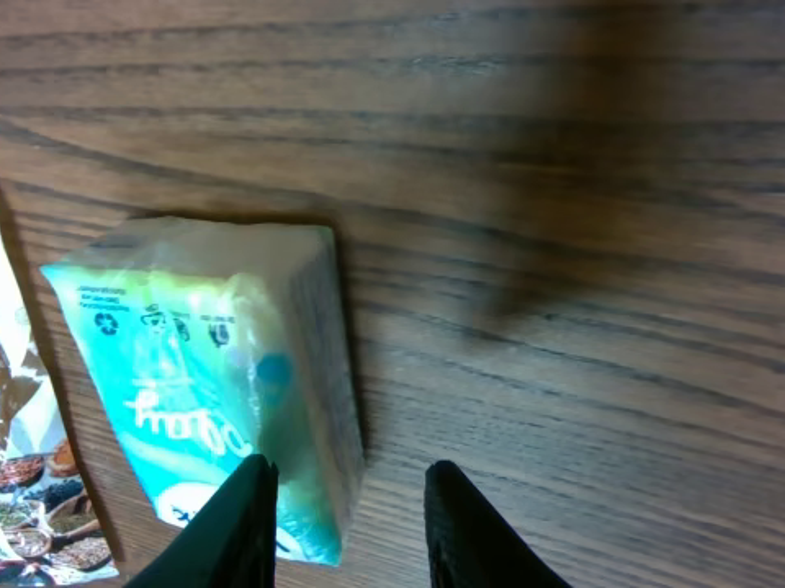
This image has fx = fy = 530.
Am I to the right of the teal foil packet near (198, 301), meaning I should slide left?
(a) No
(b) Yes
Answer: (b) Yes
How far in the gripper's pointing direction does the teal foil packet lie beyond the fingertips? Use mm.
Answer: 8 millimetres
